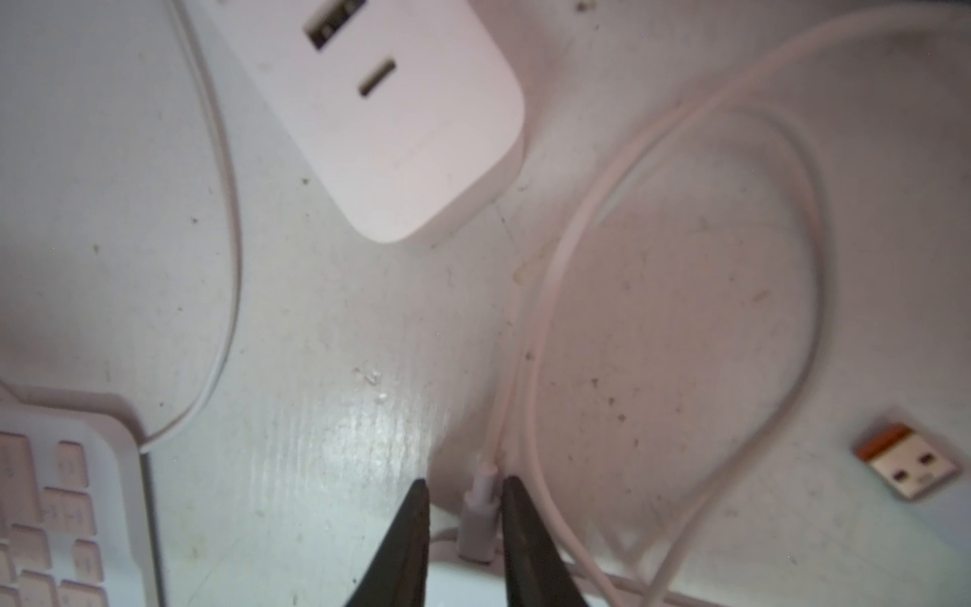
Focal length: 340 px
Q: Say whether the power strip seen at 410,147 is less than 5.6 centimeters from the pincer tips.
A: No
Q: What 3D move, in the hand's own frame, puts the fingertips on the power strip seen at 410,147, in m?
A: 0.012 meters to the left, 0.084 meters up, 0.010 meters forward
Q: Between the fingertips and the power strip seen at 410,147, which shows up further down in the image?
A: The fingertips
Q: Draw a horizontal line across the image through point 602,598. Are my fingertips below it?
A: No
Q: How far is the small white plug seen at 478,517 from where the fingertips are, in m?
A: 0.006 meters
